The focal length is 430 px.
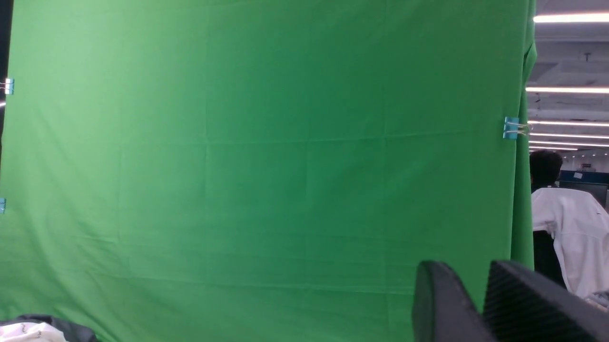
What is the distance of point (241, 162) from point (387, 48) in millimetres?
321

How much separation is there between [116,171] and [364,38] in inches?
21.31

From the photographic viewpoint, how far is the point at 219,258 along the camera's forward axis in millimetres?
796

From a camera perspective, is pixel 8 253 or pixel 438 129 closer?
pixel 438 129

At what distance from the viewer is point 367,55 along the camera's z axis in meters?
0.719

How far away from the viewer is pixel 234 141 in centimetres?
78.7

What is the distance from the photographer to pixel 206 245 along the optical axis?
803mm

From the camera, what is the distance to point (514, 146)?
668 millimetres

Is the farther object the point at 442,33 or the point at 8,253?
the point at 8,253

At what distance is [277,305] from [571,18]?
14.587 feet

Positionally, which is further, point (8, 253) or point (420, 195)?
point (8, 253)

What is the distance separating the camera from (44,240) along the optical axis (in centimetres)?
90.8

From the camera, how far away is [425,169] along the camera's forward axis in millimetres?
700

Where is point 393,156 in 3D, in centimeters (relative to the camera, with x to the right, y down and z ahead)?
(13.3, -3.8, 71.3)

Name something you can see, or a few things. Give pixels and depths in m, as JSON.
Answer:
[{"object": "blue clip", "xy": [511, 128], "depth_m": 0.667}]

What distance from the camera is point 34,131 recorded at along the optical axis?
91.7 centimetres

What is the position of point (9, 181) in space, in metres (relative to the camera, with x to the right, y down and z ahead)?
(-0.658, 0.006, 0.937)

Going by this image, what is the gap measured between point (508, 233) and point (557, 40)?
4803mm
